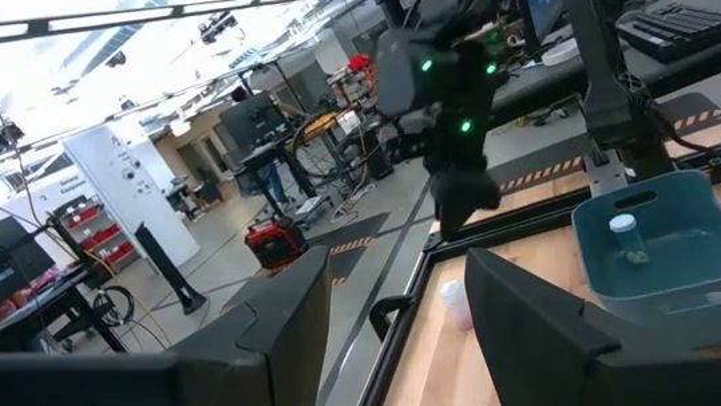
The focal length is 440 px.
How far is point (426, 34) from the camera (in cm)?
41.6
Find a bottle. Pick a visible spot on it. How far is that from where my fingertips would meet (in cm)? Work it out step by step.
Where the fingertips would meet: pixel (401, 265), depth ~ 11.0 cm
Bottle: pixel (454, 294), depth ~ 61.9 cm
Ahead = object depth - fingertip depth = 61.9 - 11.0 = 50.9 cm
Right of the fingertips ~ 12.3 cm
Down from the fingertips ~ 13.0 cm
Distance = sqrt(ahead**2 + right**2 + down**2) = sqrt(50.9**2 + 12.3**2 + 13.0**2) = 54.0 cm
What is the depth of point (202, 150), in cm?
584.1
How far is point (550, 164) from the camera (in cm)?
90.6
